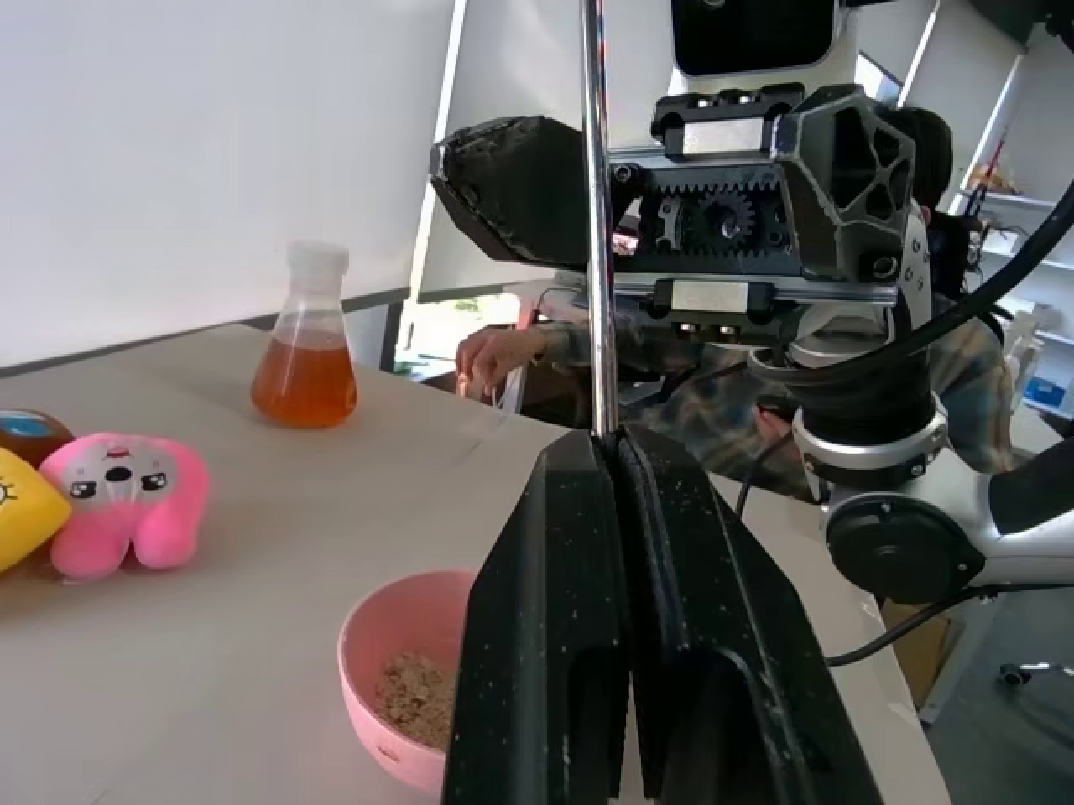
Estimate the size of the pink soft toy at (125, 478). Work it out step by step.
Physical size ≈ 7.7 cm
Edges: (120, 434), (134, 557)
Size in the image = sqrt((134 - 120)^2 + (557 - 434)^2) = 124 px
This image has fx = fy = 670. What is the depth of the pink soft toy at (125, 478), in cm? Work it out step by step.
Depth = focal length * physical size / size in the image = 670 * 7.7 / 124 = 41.6 cm
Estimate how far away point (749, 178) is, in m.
0.146
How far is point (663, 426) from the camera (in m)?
1.064
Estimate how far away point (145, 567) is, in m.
0.398
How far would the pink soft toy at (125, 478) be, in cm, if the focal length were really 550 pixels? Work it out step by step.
Depth = focal length * physical size / size in the image = 550 * 7.7 / 124 = 34.2 cm
